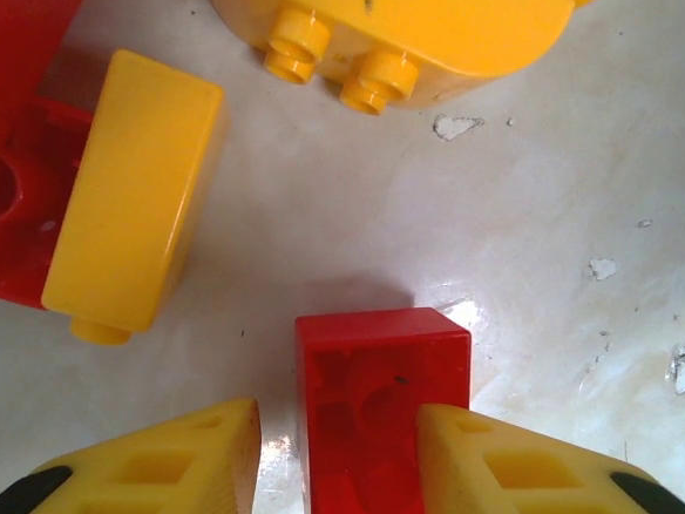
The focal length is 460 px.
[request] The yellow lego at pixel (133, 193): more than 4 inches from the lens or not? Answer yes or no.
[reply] no
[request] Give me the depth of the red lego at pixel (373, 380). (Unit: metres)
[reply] 0.087
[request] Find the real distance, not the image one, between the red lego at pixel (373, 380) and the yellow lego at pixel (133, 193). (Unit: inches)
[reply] 2.1
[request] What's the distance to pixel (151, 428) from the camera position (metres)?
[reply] 0.076
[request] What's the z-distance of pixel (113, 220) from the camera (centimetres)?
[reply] 6.5
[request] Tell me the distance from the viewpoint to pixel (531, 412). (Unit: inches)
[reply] 4.7
